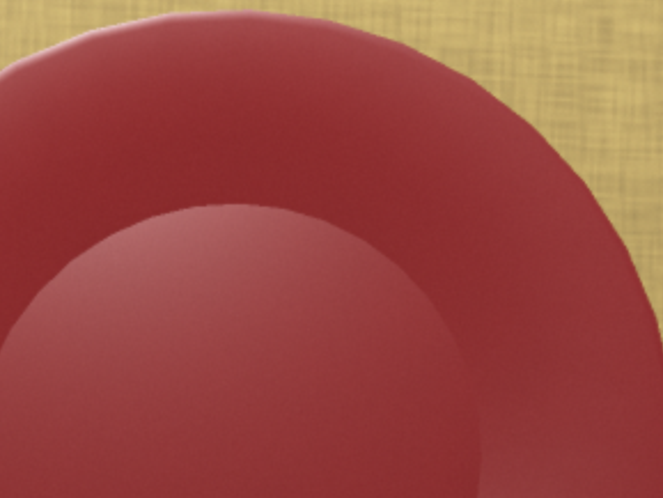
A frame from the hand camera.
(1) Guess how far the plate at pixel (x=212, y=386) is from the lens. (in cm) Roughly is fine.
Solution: About 38 cm
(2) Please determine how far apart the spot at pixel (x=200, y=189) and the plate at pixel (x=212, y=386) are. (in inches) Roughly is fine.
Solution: About 2 in
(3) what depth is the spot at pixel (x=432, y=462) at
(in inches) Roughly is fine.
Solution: About 15 in
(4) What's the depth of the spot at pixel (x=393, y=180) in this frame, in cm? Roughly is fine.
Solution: About 38 cm
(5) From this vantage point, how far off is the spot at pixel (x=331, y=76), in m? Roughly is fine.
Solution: About 0.37 m
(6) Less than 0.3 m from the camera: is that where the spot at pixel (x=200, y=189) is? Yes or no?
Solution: No
